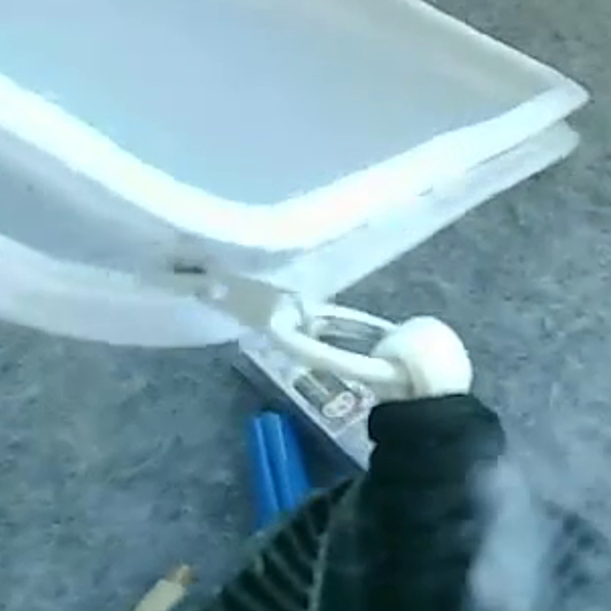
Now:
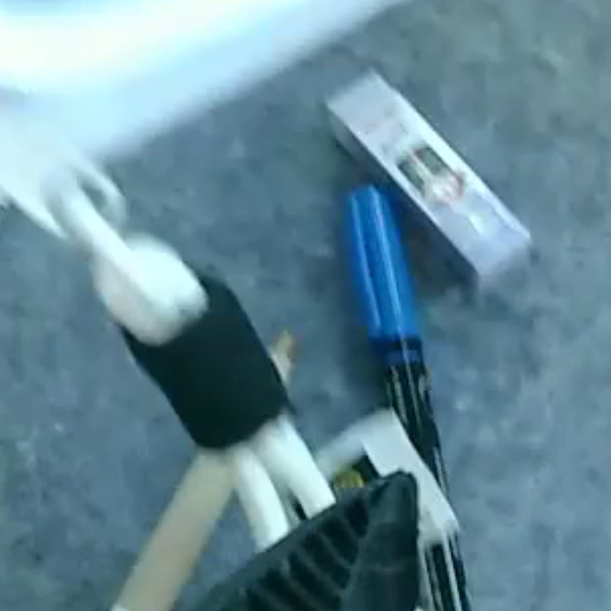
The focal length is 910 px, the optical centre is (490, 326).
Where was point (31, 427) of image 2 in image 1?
out of view
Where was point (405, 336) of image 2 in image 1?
hidden
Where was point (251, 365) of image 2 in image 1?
moved
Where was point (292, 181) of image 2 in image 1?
[191, 411]
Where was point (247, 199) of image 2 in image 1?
[145, 430]
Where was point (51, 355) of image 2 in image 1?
out of view
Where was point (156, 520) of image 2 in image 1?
out of view
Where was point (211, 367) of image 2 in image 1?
moved
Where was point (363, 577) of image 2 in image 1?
on the gripper
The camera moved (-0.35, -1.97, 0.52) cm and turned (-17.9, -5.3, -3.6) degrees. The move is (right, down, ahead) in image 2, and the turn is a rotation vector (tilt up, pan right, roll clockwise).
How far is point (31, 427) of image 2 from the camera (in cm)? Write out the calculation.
Same point in image 1: out of view, so can't triangulate
Depth ≈ 20.7 cm
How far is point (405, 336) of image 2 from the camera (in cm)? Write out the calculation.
Same point in image 1: hidden, so can't triangulate
Depth ≈ 20.8 cm
